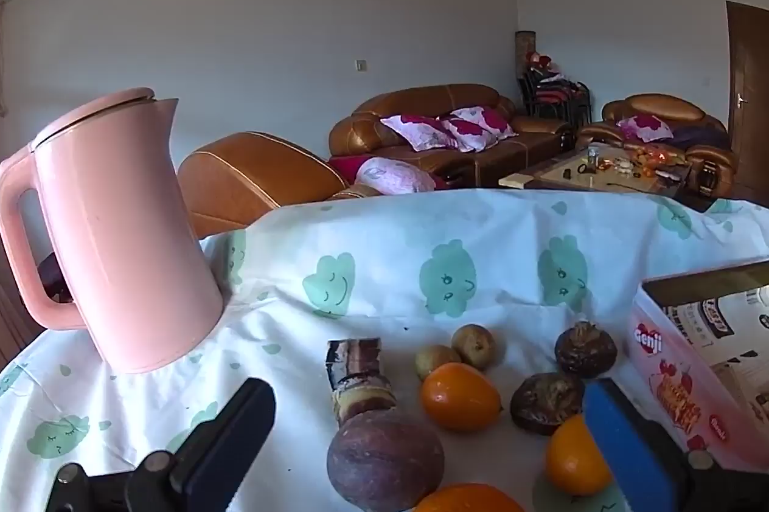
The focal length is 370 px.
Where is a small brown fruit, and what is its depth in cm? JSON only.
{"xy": [474, 341], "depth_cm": 21.9}
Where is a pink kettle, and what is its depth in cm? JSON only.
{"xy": [146, 294], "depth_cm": 22.8}
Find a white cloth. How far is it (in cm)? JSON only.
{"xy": [403, 269], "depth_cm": 29.7}
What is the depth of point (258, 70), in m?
1.93
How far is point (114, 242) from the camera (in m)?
0.20
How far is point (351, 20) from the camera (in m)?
2.29
